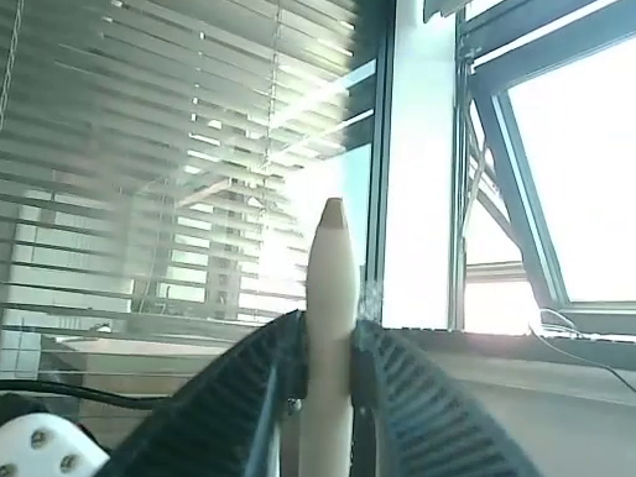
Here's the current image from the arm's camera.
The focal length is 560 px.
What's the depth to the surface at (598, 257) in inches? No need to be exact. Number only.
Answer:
33
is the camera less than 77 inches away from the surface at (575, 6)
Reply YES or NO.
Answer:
YES
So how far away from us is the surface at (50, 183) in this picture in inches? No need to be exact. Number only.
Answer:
30
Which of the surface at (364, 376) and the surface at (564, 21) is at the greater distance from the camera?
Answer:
surface at (564, 21)
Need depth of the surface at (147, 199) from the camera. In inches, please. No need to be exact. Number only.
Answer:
32
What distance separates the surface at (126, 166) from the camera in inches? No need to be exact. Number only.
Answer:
32
